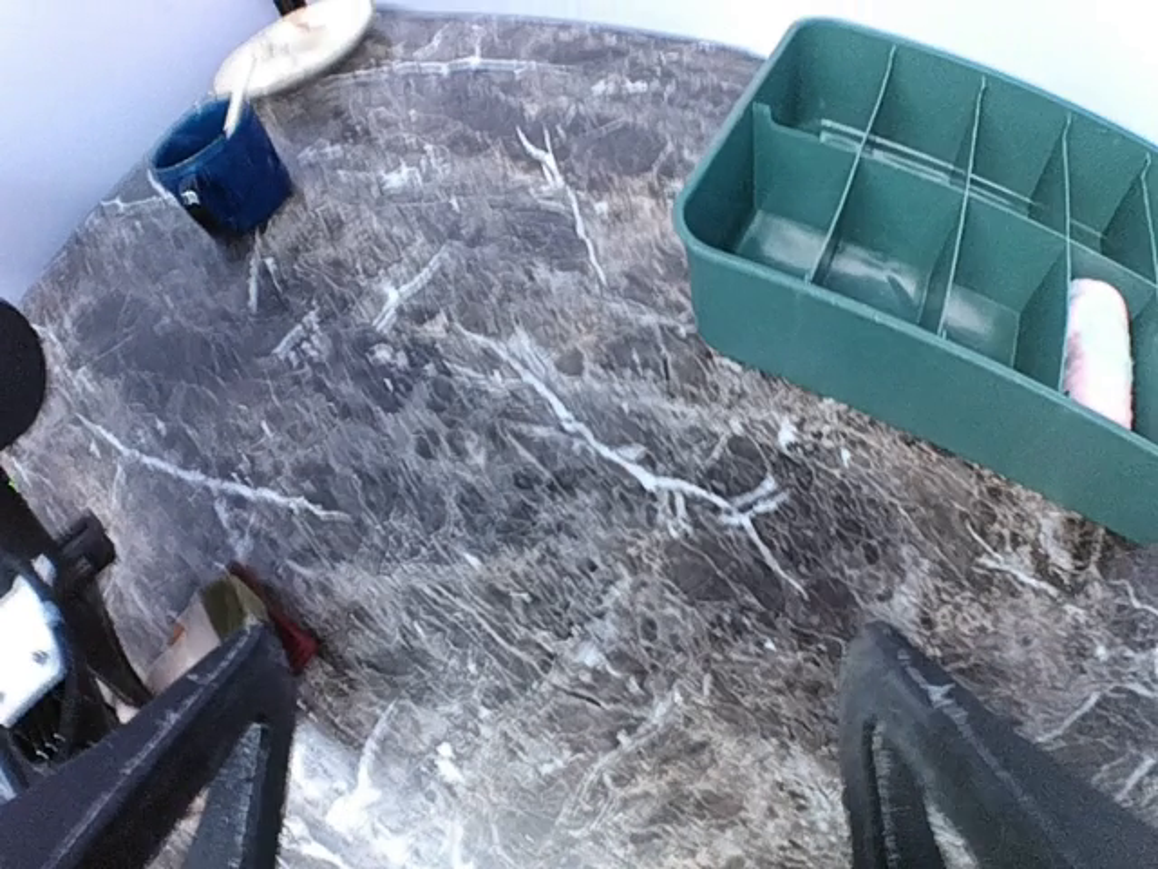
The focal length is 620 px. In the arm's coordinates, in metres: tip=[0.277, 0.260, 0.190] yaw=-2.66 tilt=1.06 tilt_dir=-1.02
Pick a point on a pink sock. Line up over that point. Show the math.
Pink sock: at (1099, 350)
Going straight down, the gripper lands at: (625, 696)
Offset right in the picture ≈ 0.233 m
Offset up in the picture ≈ 0.121 m
Picture right, in the arm's axes = (cos(yaw), sin(yaw)) = (cos(-2.66), sin(-2.66)) = (-0.886, -0.463)
Picture up, in the arm's axes = (-sin(yaw), cos(yaw)) = (0.463, -0.886)
Move = offset right * picture right + offset up * picture up = 0.233 * (-0.886, -0.463) + 0.121 * (0.463, -0.886) = (-0.150, -0.215) m
New position = tip + move = (0.277, 0.260) + (-0.150, -0.215) = (0.127, 0.045) m
Distance to move = sqrt((-0.150)^2 + (-0.215)^2) = 0.262 m
Already lined up (within 0.02 m)? 0.262 >= 0.02, so no
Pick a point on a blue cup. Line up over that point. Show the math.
Blue cup: at (219, 167)
Going straight down, the gripper lands at: (625, 696)
Offset right in the picture ≈ -0.266 m
Offset up in the picture ≈ 0.321 m
Picture right, in the arm's axes = (cos(yaw), sin(yaw)) = (cos(-2.66), sin(-2.66)) = (-0.886, -0.463)
Picture up, in the arm's axes = (-sin(yaw), cos(yaw)) = (0.463, -0.886)
Move = offset right * picture right + offset up * picture up = -0.266 * (-0.886, -0.463) + 0.321 * (0.463, -0.886) = (0.384, -0.161) m
New position = tip + move = (0.277, 0.260) + (0.384, -0.161) = (0.661, 0.099) m
Distance to move = sqrt(0.384^2 + (-0.161)^2) = 0.416 m
Already lined up (within 0.02 m)? 0.416 >= 0.02, so no
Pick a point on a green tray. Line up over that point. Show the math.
Green tray: at (869, 388)
Going straight down, the gripper lands at: (625, 696)
Offset right in the picture ≈ 0.116 m
Offset up in the picture ≈ 0.123 m
Picture right, in the arm's axes = (cos(yaw), sin(yaw)) = (cos(-2.66), sin(-2.66)) = (-0.886, -0.463)
Picture up, in the arm's axes = (-sin(yaw), cos(yaw)) = (0.463, -0.886)
Move = offset right * picture right + offset up * picture up = 0.116 * (-0.886, -0.463) + 0.123 * (0.463, -0.886) = (-0.046, -0.163) m
New position = tip + move = (0.277, 0.260) + (-0.046, -0.163) = (0.231, 0.097) m
Distance to move = sqrt((-0.046)^2 + (-0.163)^2) = 0.169 m
Already lined up (within 0.02 m)? 0.169 >= 0.02, so no
